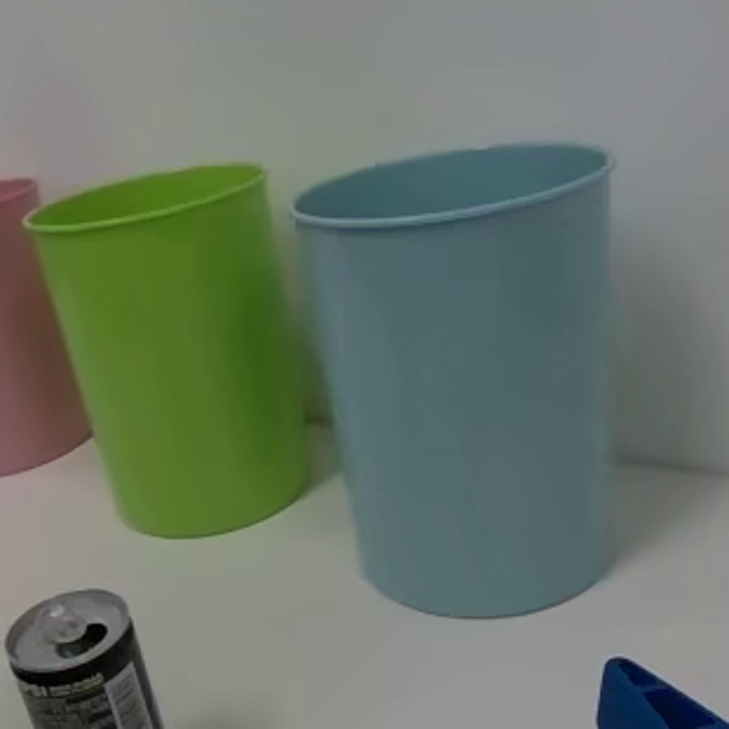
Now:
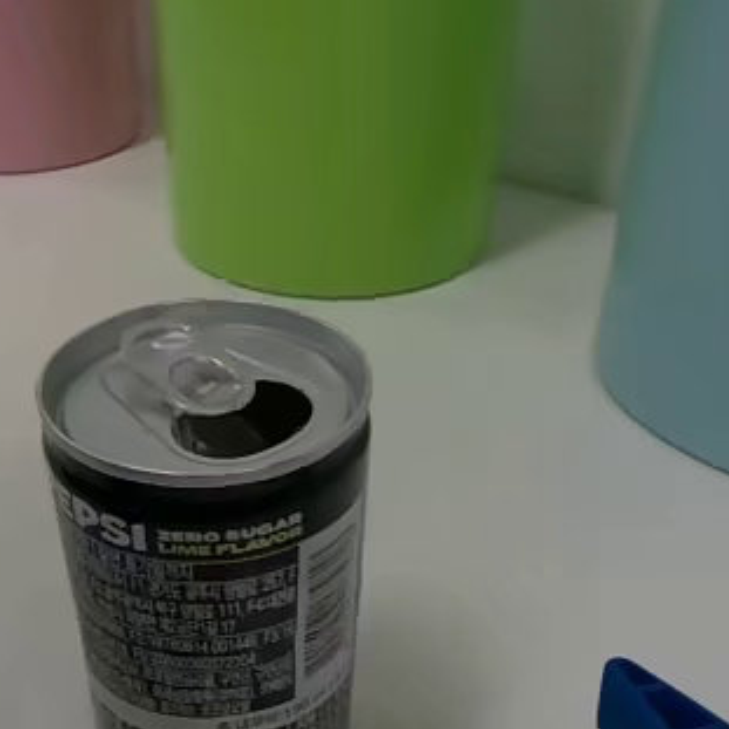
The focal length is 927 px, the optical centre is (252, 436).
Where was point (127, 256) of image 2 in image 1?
[83, 526]
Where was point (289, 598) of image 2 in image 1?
[106, 706]
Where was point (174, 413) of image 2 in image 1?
[56, 643]
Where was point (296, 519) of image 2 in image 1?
[99, 675]
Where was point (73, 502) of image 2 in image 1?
[21, 682]
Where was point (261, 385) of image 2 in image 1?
[88, 626]
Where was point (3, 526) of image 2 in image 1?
[15, 707]
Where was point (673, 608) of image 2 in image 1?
[363, 692]
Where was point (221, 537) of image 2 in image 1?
[72, 686]
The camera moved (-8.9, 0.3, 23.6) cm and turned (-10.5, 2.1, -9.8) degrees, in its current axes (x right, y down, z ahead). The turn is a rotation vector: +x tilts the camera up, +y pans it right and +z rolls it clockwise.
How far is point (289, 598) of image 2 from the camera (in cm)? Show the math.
Same point in image 1: (106, 706)
Lens distortion: small
Corrected for the turn = (106, 706) rotated by (10.5, -2.1, 9.8) degrees = (48, 501)
Shift in x = 48 - 289 = -241 px
Pixels from centre = 48 - 252 = -204 px
Depth = (focal length * move right - pixels from centre * move ahead) / shift = (927 * (-8.9) - (-204) * 23.6) / (-241) = (-8250.3 - (-4814.4)) / (-241) = -3435.9 / (-241) = 14.3 cm
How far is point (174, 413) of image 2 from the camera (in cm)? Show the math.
Same point in image 1: (56, 643)
Lens distortion: small
Corrected for the turn = (56, 643) rotated by (10.5, -2.1, 9.8) degrees = (7, 433)
Shift in x = 7 - 174 = -167 px
Pixels from centre = 7 - 252 = -245 px
Depth = (focal length * move right - pixels from centre * move ahead) / shift = (927 * (-8.9) - (-245) * 23.6) / (-167) = (-8250.3 - (-5782)) / (-167) = -2468.3 / (-167) = 14.8 cm
